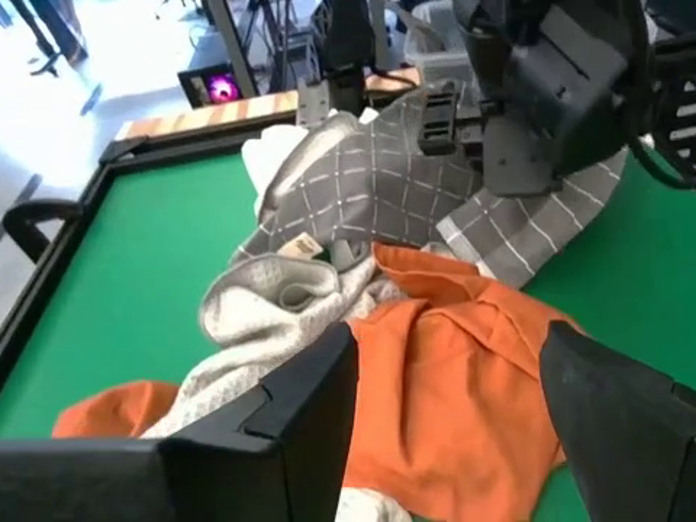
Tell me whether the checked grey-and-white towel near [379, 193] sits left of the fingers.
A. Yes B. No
A.

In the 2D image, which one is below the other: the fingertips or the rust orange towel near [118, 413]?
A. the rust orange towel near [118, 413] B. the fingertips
A.

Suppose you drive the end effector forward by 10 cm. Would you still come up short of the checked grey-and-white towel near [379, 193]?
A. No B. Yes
B.

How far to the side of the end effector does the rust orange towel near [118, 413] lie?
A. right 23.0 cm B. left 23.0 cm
B.

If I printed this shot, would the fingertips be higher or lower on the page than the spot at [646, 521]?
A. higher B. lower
A.

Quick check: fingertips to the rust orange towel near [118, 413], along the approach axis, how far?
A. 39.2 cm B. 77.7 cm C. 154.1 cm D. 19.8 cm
D.

